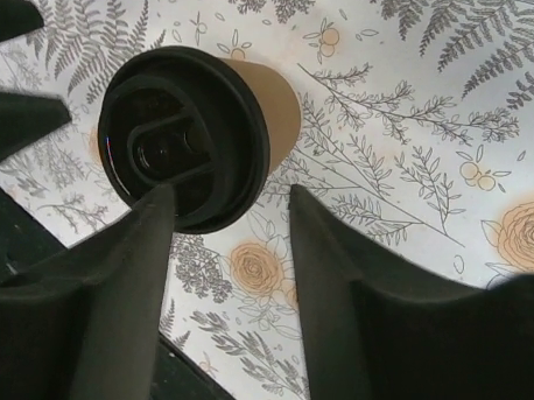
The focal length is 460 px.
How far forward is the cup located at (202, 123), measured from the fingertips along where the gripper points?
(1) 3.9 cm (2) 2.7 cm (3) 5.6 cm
(1) 3.9 cm
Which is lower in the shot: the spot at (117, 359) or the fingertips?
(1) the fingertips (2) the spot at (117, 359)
(2) the spot at (117, 359)
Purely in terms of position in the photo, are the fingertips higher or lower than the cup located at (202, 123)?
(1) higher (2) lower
(2) lower
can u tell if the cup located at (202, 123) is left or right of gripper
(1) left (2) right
(1) left
